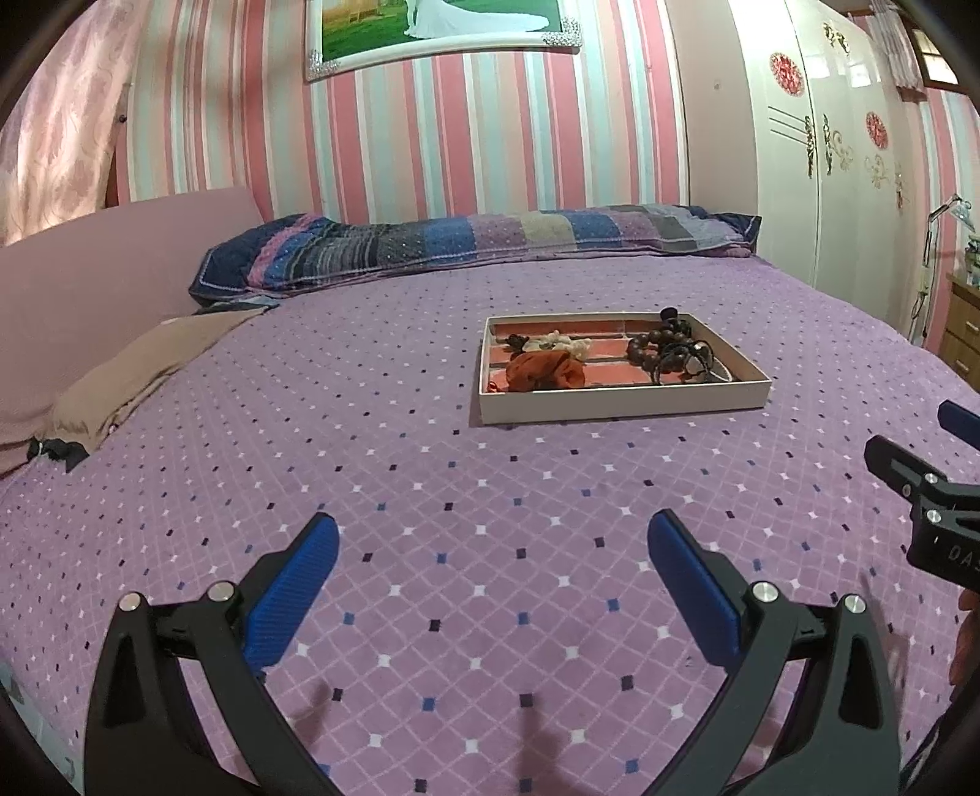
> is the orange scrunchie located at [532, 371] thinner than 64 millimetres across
Yes.
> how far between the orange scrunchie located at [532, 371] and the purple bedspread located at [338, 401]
Roughly 249 millimetres.
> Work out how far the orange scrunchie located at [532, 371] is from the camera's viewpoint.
Roughly 351 millimetres.
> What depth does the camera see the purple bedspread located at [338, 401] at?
Roughly 445 millimetres.
